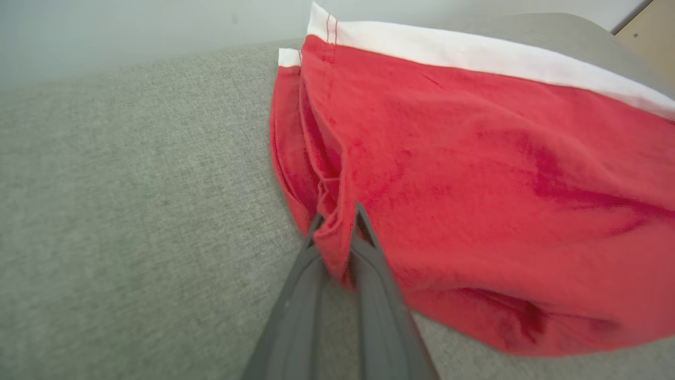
Ranking pixel (565, 49) and pixel (54, 16) by depth, the farther comes out as pixel (565, 49).
The image puts pixel (352, 66) at a depth of 155 mm.
The camera is separated from pixel (129, 59) by 236 mm.
Of the pair pixel (199, 27) and pixel (360, 78), the one farther out is pixel (199, 27).
The camera sees pixel (180, 31) at a depth of 239 mm.
In the real scene, pixel (180, 31) and pixel (360, 78) are separated by 201 mm, point to point.
